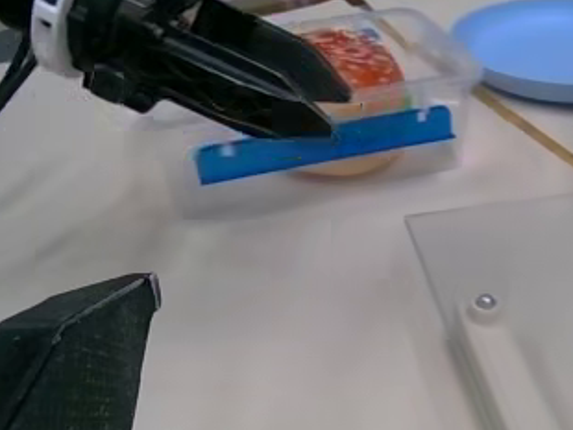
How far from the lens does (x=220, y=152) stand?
0.392 meters

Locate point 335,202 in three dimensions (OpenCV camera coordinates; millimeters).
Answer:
(30, -8, 437)

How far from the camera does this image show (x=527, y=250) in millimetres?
370

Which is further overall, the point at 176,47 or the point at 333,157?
the point at 333,157

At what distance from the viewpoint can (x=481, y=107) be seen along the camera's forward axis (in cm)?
51.1

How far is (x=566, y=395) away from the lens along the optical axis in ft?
0.927

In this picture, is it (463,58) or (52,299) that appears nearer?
(52,299)

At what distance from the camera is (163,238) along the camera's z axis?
42.8cm

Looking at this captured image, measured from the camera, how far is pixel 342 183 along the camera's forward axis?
452 millimetres

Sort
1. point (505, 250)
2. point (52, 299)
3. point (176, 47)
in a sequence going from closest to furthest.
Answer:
point (52, 299) < point (176, 47) < point (505, 250)

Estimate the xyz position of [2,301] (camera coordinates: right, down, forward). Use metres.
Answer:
(-0.148, 0.046, 0.400)

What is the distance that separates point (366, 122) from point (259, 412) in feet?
0.581

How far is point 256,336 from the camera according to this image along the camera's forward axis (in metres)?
0.345

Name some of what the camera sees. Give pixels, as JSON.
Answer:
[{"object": "clear food container", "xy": [387, 135]}]

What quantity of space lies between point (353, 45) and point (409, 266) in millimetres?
144

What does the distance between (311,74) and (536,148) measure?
193 mm

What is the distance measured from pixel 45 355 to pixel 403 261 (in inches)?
12.48

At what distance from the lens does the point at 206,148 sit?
15.30 inches
